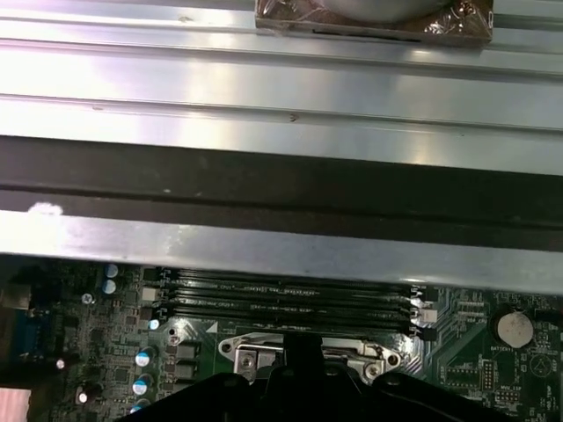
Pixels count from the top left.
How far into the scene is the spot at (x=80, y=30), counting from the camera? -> 23.8 centimetres
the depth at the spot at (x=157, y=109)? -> 23.6 centimetres
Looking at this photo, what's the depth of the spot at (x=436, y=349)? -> 19.7 centimetres
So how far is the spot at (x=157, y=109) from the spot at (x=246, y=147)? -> 6.6 centimetres
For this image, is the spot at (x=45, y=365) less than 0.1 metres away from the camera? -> nope
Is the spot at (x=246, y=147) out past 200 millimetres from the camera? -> yep
